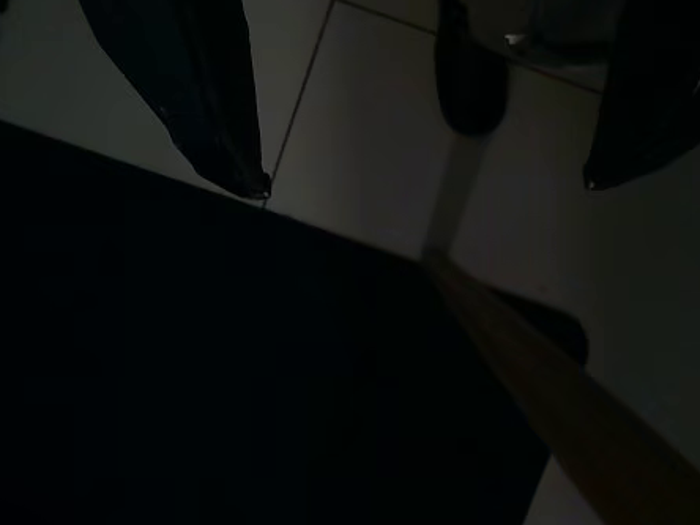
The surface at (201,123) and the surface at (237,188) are 20 millimeters apart.
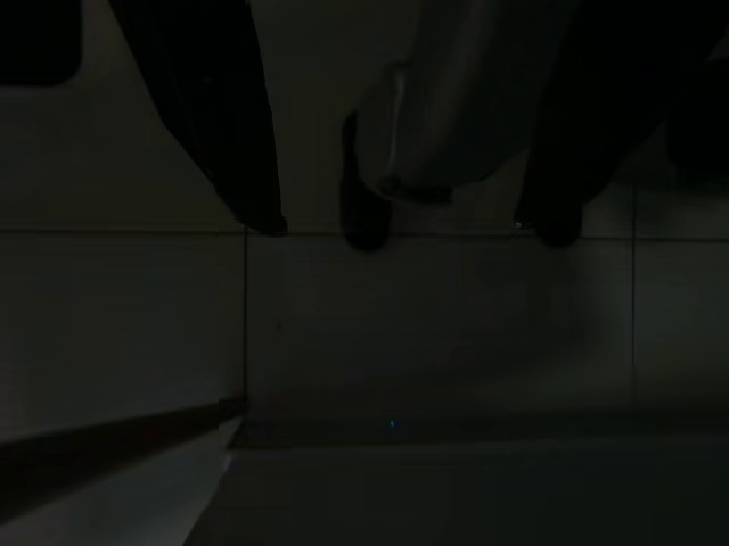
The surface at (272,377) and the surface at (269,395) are 28 millimeters apart.
